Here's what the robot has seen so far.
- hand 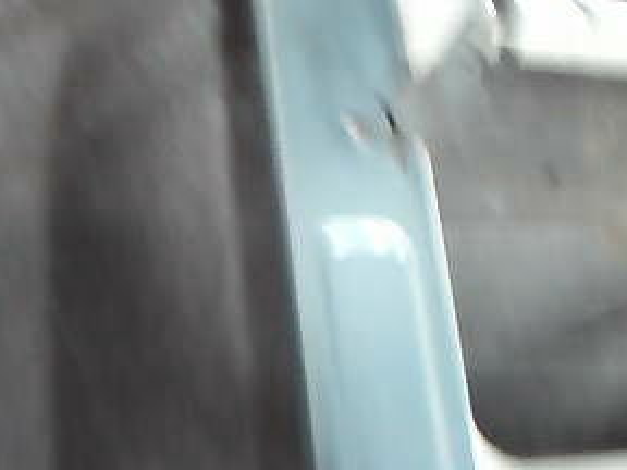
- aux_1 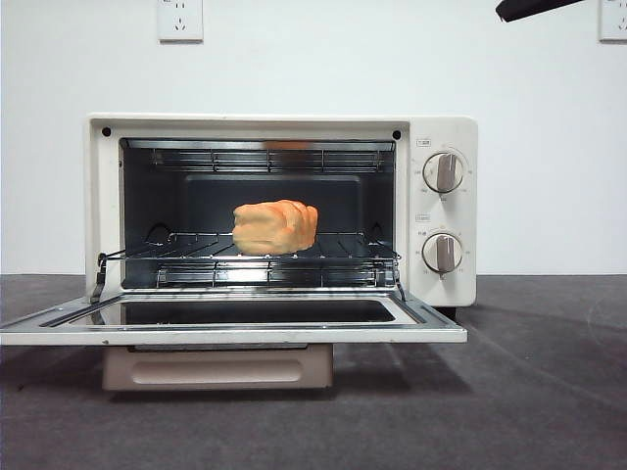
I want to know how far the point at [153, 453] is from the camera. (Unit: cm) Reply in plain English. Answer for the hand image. The camera is 19.7 cm from the point at [153, 453].
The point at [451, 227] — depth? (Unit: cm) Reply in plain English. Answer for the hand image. 24.4 cm from the camera.
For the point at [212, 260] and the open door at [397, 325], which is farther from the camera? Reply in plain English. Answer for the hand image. It would be the point at [212, 260].
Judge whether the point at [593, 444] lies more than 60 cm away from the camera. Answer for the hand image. Nope.
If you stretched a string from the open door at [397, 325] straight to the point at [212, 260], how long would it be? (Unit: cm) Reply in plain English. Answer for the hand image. About 5.5 cm apart.
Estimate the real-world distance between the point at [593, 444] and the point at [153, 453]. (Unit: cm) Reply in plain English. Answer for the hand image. About 10.5 cm.
